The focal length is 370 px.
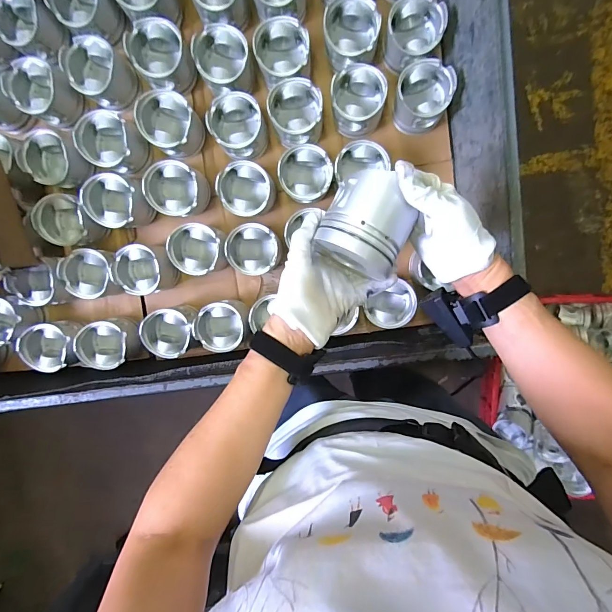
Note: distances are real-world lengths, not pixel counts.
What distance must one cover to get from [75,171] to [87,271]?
18.6 centimetres

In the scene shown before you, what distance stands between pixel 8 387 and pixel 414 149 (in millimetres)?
951

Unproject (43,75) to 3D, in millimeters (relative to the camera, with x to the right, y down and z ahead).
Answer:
(-466, -409, 671)

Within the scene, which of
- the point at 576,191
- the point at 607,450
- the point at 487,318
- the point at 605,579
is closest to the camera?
the point at 605,579

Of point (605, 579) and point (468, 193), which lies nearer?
point (605, 579)

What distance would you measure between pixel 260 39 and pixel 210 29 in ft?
0.277

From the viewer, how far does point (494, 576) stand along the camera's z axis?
176 mm

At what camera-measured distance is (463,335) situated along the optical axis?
0.420m

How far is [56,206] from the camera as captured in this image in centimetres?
67.8

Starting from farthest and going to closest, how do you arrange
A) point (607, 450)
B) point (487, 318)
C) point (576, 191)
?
point (576, 191) > point (487, 318) > point (607, 450)

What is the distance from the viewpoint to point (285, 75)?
2.102ft

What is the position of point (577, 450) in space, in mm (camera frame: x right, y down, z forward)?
(240, 128, 320)

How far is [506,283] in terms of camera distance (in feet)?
1.189

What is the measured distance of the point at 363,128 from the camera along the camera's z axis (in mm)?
663

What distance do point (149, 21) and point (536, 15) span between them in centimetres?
115.5

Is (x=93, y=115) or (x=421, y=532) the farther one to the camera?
(x=93, y=115)

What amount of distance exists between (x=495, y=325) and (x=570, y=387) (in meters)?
0.084

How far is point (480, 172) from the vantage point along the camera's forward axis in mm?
602

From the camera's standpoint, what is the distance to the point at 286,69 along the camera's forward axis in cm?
64.0

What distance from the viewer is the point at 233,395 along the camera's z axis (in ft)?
1.159

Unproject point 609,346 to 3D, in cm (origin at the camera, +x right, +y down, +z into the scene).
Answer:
(87.8, 11.7, 104.8)

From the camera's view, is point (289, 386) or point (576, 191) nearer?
point (289, 386)

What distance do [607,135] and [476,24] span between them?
884mm
